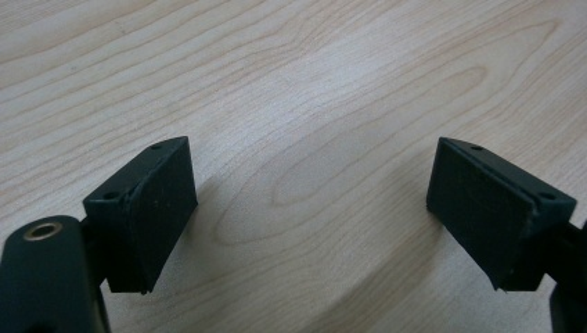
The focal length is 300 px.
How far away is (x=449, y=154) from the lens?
82mm

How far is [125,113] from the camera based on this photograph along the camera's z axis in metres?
0.113

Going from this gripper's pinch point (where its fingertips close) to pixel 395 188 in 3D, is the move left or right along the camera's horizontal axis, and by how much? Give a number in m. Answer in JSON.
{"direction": "right", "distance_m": 0.030}

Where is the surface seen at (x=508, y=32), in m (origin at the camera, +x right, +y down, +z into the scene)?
(0.096, -0.060, 0.133)

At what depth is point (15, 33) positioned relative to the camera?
128mm

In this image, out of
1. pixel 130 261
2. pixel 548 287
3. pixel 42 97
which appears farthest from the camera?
pixel 42 97

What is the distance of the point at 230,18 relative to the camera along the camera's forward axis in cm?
13.5

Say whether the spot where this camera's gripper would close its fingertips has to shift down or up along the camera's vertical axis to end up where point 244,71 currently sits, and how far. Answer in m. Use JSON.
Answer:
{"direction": "up", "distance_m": 0.034}

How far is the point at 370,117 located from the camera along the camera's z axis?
11.4cm

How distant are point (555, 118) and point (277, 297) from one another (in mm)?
123

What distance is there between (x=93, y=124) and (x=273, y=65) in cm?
7.2

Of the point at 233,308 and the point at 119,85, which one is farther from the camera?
the point at 119,85

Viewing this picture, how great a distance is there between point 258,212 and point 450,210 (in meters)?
0.057

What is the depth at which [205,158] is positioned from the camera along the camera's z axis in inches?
4.19

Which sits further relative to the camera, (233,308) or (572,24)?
(572,24)

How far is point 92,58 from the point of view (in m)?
0.124

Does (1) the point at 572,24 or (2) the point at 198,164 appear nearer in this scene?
(2) the point at 198,164

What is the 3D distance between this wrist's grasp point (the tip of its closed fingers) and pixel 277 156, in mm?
10

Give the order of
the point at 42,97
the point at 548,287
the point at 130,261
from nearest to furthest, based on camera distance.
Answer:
the point at 130,261 < the point at 548,287 < the point at 42,97

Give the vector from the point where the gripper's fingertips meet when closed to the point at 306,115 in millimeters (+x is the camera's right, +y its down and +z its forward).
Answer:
(0, -15, 7)

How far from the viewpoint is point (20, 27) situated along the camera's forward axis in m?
0.130

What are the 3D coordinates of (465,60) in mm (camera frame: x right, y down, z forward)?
(73, -45, 126)

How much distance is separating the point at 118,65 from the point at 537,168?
16.5 cm

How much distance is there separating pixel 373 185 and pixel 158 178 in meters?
0.068

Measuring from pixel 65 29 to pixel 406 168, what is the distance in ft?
0.504

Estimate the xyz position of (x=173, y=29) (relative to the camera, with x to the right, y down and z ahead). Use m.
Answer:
(-0.053, -0.060, 0.131)

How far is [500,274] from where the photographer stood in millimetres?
67
